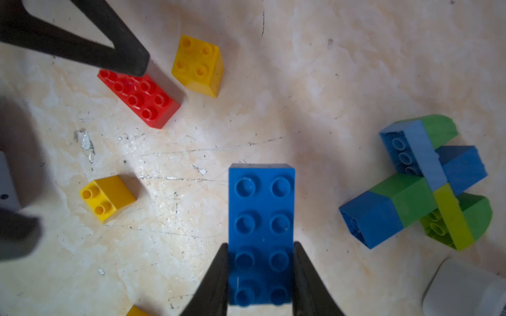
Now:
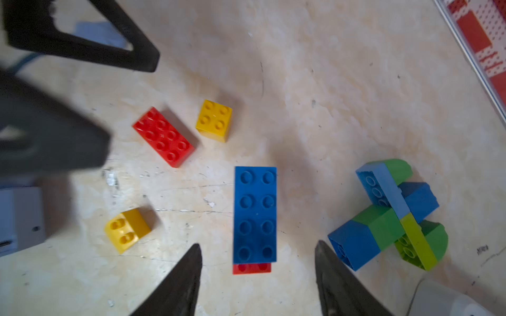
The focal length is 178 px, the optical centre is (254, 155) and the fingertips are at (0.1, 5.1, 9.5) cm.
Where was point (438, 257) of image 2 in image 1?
[475, 236]
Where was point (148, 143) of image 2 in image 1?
[119, 98]
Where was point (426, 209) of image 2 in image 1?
[469, 179]
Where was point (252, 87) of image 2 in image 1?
[249, 21]
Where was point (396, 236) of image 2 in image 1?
[425, 211]
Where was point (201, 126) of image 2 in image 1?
[179, 71]
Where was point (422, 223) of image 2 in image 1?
[461, 196]
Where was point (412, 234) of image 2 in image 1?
[446, 208]
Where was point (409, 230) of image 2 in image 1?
[442, 204]
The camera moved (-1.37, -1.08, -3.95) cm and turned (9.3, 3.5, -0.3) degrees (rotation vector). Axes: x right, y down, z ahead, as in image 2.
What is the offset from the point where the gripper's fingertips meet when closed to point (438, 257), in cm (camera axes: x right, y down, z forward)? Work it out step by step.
Same point in image 1: (475, 236)
Lens distortion: small
Corrected for the turn = (475, 236) rotated by (-9.3, -3.5, 0.3) degrees = (467, 267)
Shift in x = 467 − 438 = 29 px
Pixels from centre = 467 − 254 = 213 px
Depth = (focal length × move right − pixels from centre × move ahead) ÷ shift = (178 × (-1.37) − 213 × (-3.95)) ÷ 29 = (-243.86 − (-841.35)) ÷ 29 = 597.49 ÷ 29 = 20.6 cm
Right of the camera ≈ 21.4 cm
Down from the camera ≈ 11.2 cm
Offset = (right, down, depth) − fingertips = (21.4, 11.2, 20.6) − (0.1, 5.1, 9.5) = (21.3, 6.1, 11.1) cm
Between the fingers? no
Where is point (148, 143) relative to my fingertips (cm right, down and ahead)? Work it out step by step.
Same point in image 1: (119, 98)
Lens distortion: small
Corrected for the turn = (119, 98) rotated by (-9.3, -3.5, 0.3) degrees = (107, 126)
Shift in x = 107 − 148 = -41 px
Pixels from centre = 107 − 254 = -147 px
Depth = (focal length × move right − pixels from centre × move ahead) ÷ shift = (178 × (-1.37) − (-147) × (-3.95)) ÷ (-41) = (-243.86 − 580.65) ÷ (-41) = -824.51 ÷ (-41) = 20.1 cm
Right of the camera ≈ -12.1 cm
Down from the camera ≈ -1.2 cm
Offset = (right, down, depth) − fingertips = (-12.1, -1.2, 20.1) − (0.1, 5.1, 9.5) = (-12.2, -6.3, 10.6) cm
Between the fingers? no
